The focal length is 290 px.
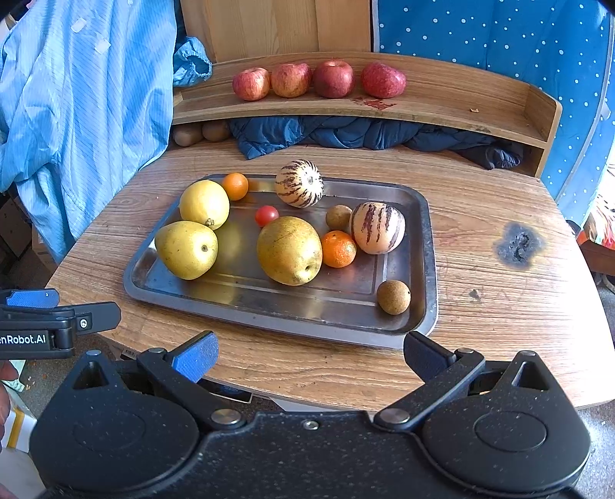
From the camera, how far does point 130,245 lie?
323 millimetres

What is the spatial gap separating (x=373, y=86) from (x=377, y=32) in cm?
11.0

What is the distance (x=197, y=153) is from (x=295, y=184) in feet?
0.857

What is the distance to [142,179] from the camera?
41.9cm

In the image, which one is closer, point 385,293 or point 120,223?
point 385,293

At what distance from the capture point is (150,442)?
1.66 inches

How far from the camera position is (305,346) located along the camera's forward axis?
0.751 feet

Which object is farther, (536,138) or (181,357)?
(536,138)

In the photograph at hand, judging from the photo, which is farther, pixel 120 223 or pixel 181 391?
pixel 120 223

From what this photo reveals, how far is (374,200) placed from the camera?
0.328m

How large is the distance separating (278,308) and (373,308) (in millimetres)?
83

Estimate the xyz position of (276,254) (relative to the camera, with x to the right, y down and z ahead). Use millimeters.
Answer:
(-29, -8, 233)

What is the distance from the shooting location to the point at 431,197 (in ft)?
1.075

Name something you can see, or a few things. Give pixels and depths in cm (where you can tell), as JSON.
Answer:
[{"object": "cherry tomato", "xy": [267, 215]}, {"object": "raised wooden shelf", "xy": [462, 104], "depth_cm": 36.6}, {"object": "dark blue padded cloth", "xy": [345, 132], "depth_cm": 39.7}, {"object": "metal tray", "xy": [426, 246], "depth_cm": 26.4}]

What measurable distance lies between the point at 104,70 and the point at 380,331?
1.687ft

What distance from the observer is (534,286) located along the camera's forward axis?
0.236 metres

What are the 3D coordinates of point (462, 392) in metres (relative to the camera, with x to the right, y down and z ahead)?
(0.043, 0.036, 0.069)

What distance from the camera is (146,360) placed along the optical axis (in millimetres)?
77
